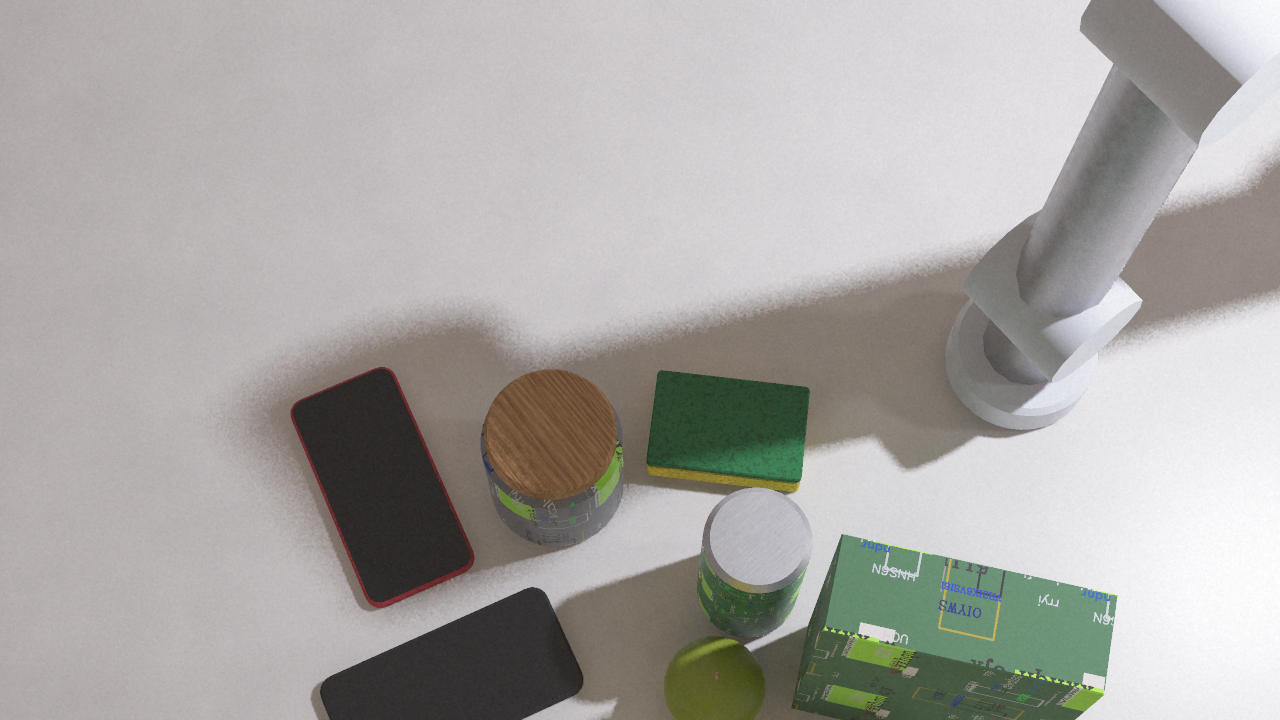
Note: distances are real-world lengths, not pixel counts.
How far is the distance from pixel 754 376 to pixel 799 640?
18.7 cm

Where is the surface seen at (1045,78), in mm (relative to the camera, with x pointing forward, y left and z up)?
(1352, -300, 208)

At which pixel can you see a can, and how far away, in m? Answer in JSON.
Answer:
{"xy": [753, 561], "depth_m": 1.088}

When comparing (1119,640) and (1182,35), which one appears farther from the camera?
(1119,640)

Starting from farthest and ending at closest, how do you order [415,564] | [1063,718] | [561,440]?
[415,564]
[561,440]
[1063,718]

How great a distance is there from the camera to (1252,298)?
50.62 inches

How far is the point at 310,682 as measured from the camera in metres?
1.18

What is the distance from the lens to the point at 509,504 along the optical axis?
1.15 meters

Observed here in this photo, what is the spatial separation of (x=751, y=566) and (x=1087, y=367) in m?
0.30

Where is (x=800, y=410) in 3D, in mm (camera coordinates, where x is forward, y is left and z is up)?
(1225, -108, -34)

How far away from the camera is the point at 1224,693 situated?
118.2 centimetres

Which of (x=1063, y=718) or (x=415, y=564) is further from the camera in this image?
(x=415, y=564)

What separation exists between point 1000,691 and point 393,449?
446 millimetres

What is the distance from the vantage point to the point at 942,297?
128.6cm

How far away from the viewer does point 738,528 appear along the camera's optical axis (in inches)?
43.12

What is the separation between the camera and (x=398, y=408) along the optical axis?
1245 mm

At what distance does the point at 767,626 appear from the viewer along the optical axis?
3.837 ft

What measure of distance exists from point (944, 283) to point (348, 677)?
492 mm
